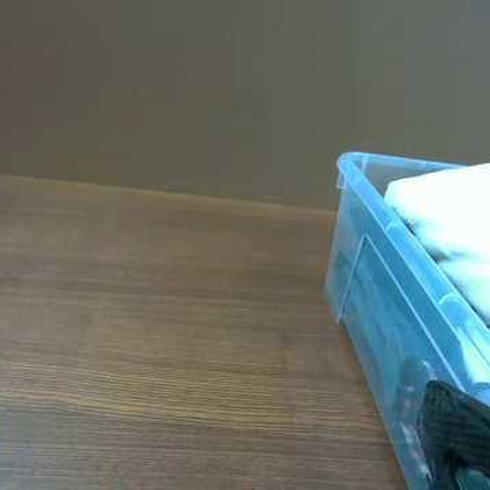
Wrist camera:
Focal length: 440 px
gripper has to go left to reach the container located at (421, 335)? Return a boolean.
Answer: False
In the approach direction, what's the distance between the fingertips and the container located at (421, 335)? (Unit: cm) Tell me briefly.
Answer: 12.7 cm.
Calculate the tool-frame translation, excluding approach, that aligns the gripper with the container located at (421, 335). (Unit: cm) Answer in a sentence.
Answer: It's 11.7 cm right and 7.9 cm down.
